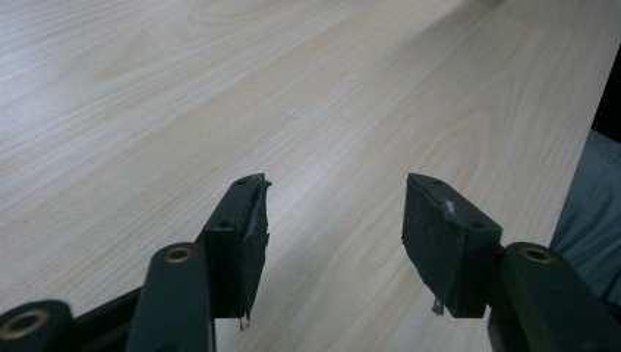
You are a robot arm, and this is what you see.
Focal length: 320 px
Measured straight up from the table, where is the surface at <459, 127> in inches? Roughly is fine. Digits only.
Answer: 0
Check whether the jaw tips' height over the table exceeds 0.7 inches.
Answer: Yep.
